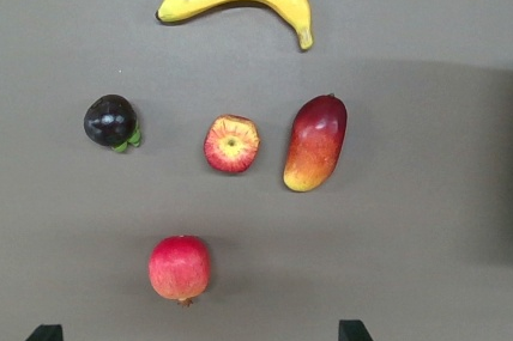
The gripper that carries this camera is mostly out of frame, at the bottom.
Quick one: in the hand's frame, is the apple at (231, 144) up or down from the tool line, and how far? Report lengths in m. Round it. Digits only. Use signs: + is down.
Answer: -0.04
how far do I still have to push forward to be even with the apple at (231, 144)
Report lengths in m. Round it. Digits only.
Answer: 0.38
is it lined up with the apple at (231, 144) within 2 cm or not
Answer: No.
